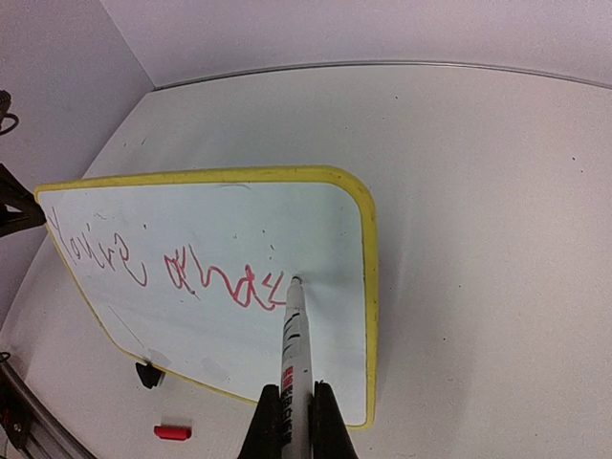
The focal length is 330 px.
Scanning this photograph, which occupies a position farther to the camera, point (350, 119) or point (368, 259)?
point (350, 119)

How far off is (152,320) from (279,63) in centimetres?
58.0

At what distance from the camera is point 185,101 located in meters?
0.652

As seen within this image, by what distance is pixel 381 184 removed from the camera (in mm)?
381

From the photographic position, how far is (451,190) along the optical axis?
348 mm

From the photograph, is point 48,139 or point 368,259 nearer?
point 368,259

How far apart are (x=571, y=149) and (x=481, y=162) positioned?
0.143 m

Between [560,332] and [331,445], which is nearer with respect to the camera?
[331,445]

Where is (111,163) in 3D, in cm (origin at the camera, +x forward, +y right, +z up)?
(61.2, -40.0, 14.3)

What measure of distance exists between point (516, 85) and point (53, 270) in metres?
0.857

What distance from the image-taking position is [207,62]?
0.682m

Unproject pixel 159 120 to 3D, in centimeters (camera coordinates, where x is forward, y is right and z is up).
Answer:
(64.2, -30.4, 23.6)

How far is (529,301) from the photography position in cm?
25.7

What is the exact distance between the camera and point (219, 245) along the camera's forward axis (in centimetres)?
16.8

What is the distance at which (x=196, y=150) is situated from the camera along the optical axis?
529mm

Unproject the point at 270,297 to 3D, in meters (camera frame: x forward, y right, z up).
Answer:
(0.175, -0.016, -0.036)

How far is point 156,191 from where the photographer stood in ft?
0.546

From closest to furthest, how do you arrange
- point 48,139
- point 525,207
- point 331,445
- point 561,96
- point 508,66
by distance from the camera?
1. point 331,445
2. point 525,207
3. point 561,96
4. point 508,66
5. point 48,139

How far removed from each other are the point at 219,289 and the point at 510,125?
0.423 meters

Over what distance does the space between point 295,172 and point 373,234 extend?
40 mm

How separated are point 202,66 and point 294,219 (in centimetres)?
71.1

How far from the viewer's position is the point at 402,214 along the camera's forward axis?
0.350 m

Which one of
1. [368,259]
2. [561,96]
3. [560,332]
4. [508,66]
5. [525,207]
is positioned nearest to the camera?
[368,259]
